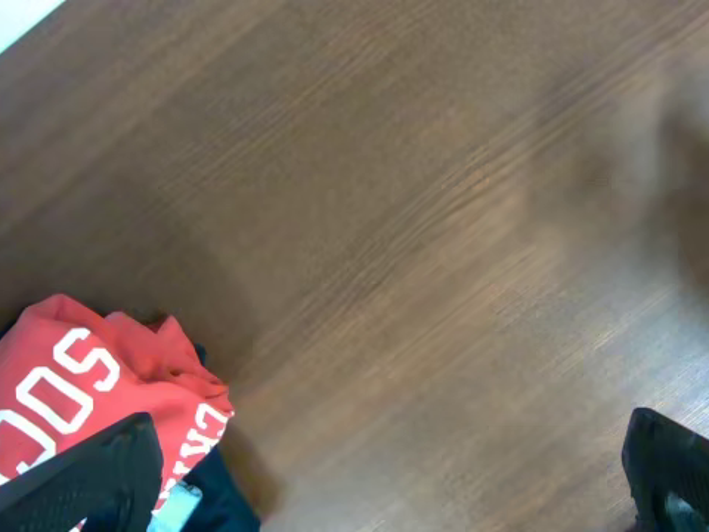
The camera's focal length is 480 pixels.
lateral delta fingertips to the T-shirt located at (x=80, y=368)
Left: 23.1 cm

how far till the fingertips are even with the T-shirt located at (x=80, y=368)
20.8 cm

